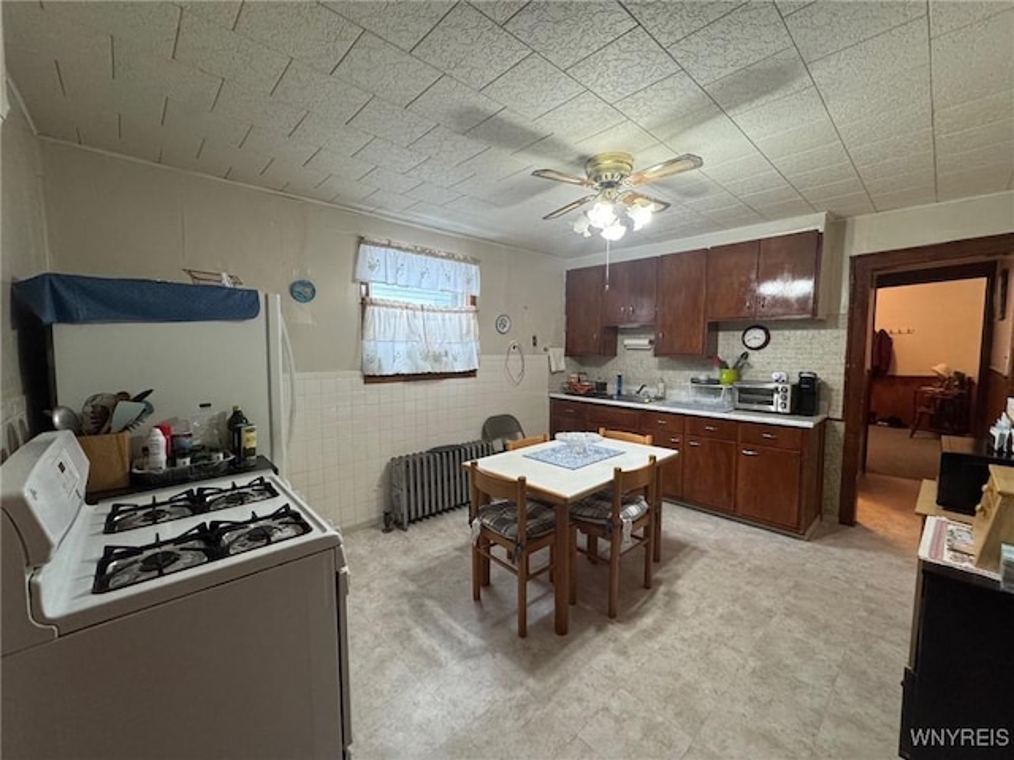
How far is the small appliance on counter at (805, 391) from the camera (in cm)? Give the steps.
Edge pixels: (807, 371), (806, 416)
Physical size: about 35.5 cm
Apparent size = sqrt((807 - 806)^2 + (416 - 371)^2) = 45 px
Focal length: about 420 px
Depth = focal length * physical size / apparent size = 420 * 35.5 / 45 = 331.3 cm
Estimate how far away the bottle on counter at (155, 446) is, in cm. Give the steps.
Edge pixels: (155, 426), (157, 470)
Physical size: about 16.5 cm
Apparent size = sqrt((157 - 155)^2 + (470 - 426)^2) = 44 px
Depth = focal length * physical size / apparent size = 420 * 16.5 / 44 = 157.5 cm
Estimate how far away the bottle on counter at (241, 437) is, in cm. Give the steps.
Edge pixels: (236, 406), (239, 462)
Physical size: about 24.1 cm
Apparent size = sqrt((239 - 236)^2 + (462 - 406)^2) = 56 px
Depth = focal length * physical size / apparent size = 420 * 24.1 / 56 = 180.8 cm
